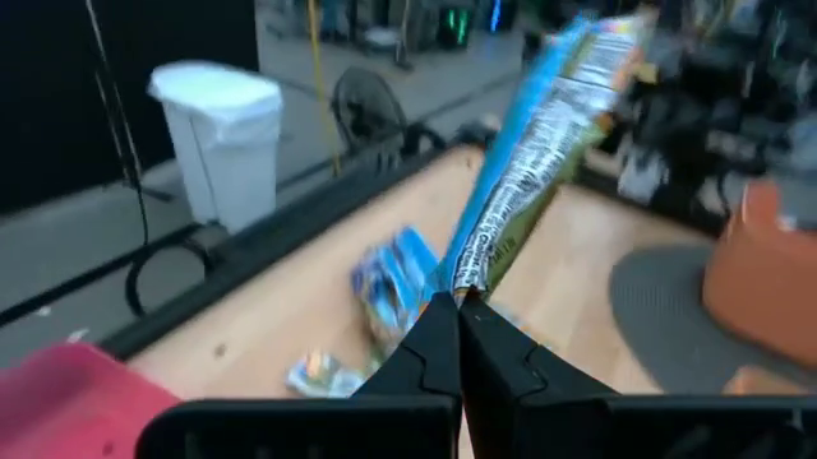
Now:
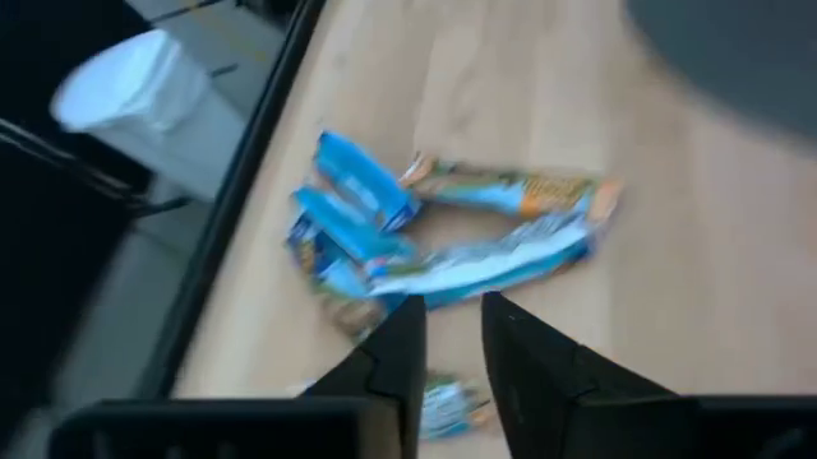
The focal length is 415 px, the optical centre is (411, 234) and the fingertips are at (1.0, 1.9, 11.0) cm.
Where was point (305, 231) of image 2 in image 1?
[373, 271]
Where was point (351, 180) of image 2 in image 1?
[413, 263]
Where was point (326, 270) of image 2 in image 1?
[376, 301]
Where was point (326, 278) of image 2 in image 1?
[374, 304]
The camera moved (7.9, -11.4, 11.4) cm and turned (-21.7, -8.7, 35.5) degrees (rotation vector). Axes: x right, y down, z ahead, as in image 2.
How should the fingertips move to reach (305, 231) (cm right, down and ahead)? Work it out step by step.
Same point in image 1: (373, 271)
Lens distortion: small
Corrected for the turn = (373, 271) rotated by (21.7, 8.7, -35.5) degrees = (413, 117)
Shift in y = 117 − 231 = -114 px
Pixels from centre = 117 − 234 = -117 px
Depth = (focal length × move down − pixels from centre × move ahead) / shift = (415 × (-11.4) − (-117) × 11.4) / (-114) = (-4731 − (-1333.8)) / (-114) = -3397.2 / (-114) = 29.8 cm
Right of the camera = (x − centre x) × depth / focal length = (305 − 411) × 29.8 / 415 = -7.6 cm
Down from the camera = (y − centre y) × depth / focal length = (231 − 234) × 29.8 / 415 = -0.2 cm
From the fingertips = (right, down, depth) − fingertips = (-7.6, -0.2, 29.8) − (1.0, 1.9, 11.0) = (-8.6, -2.1, 18.8) cm
If I closed now, would that point be between the fingertips? no
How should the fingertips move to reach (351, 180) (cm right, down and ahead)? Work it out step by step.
Same point in image 1: (413, 263)
Lens distortion: small
Corrected for the turn = (413, 263) rotated by (21.7, 8.7, -35.5) degrees = (443, 84)
Shift in y = 84 − 180 = -96 px
Pixels from centre = 84 − 234 = -150 px
Depth = (focal length × move down − pixels from centre × move ahead) / shift = (415 × (-11.4) − (-150) × 11.4) / (-96) = (-4731 − (-1710)) / (-96) = -3021 / (-96) = 31.5 cm
Right of the camera = (x − centre x) × depth / focal length = (351 − 411) × 31.5 / 415 = -4.6 cm
Down from the camera = (y − centre y) × depth / focal length = (180 − 234) × 31.5 / 415 = -4.1 cm
From the fingertips = (right, down, depth) − fingertips = (-4.6, -4.1, 31.5) − (1.0, 1.9, 11.0) = (-5.6, -6.0, 20.5) cm
If I closed now, would that point be between the fingertips? no
